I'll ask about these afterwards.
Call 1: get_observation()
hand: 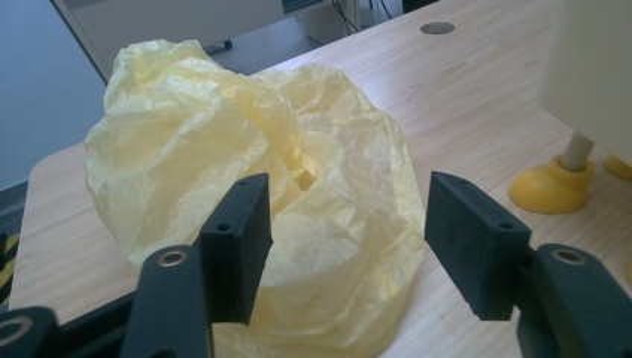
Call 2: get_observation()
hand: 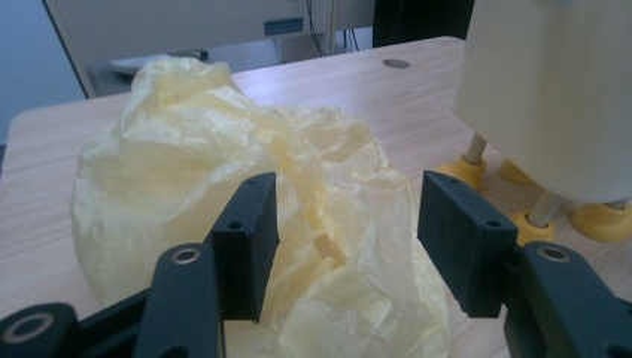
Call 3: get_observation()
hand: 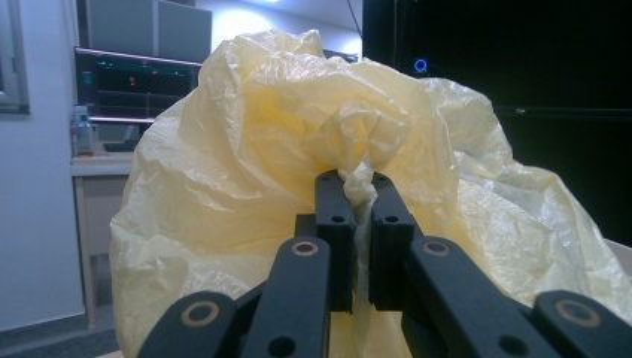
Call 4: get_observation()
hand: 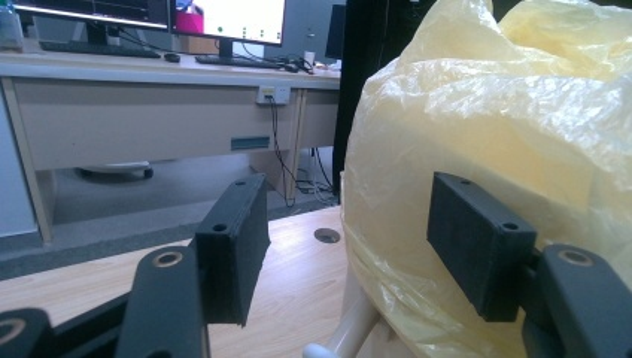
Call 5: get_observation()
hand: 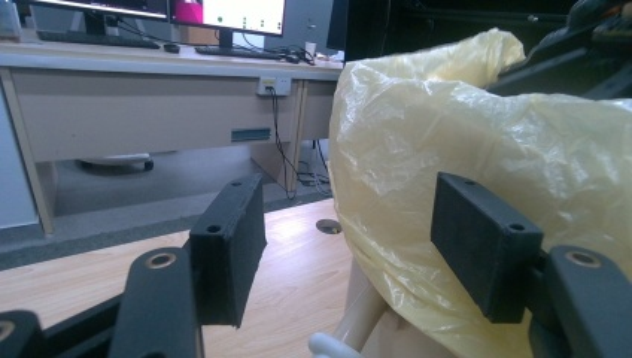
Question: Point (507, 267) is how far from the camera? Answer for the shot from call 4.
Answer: around 6.9 centimeters

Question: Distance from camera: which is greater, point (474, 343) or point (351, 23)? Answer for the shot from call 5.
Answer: point (351, 23)

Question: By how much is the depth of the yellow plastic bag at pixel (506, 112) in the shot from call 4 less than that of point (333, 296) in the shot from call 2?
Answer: 4.9 centimeters

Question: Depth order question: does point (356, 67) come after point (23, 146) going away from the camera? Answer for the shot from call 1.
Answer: no

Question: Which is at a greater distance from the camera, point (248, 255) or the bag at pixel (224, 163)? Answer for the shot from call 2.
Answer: the bag at pixel (224, 163)

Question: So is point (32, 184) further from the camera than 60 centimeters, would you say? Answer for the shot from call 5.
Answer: yes

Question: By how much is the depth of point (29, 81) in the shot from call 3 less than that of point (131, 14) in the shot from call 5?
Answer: 35.6 centimeters

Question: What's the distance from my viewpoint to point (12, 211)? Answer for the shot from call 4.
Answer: around 118.9 centimeters

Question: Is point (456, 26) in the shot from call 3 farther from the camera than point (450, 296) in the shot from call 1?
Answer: yes

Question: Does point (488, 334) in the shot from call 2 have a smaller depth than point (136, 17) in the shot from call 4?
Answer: yes

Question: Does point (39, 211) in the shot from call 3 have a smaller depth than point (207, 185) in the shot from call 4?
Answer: yes

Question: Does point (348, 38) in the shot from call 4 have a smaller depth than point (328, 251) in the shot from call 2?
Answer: no

